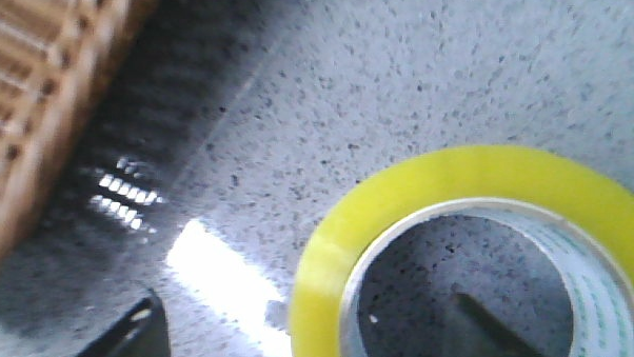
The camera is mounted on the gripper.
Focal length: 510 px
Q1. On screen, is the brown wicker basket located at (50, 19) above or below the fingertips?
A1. In the 2D image, the brown wicker basket located at (50, 19) is above the fingertips.

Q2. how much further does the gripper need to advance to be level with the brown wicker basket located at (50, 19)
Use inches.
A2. 4.6 inches along the approach axis.

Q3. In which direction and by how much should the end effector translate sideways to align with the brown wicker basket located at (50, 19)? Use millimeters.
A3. Roughly 97 millimeters to the left for the brown wicker basket located at (50, 19).

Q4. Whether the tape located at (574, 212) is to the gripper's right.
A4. Yes.

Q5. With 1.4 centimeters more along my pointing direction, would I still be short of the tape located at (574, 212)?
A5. Yes.

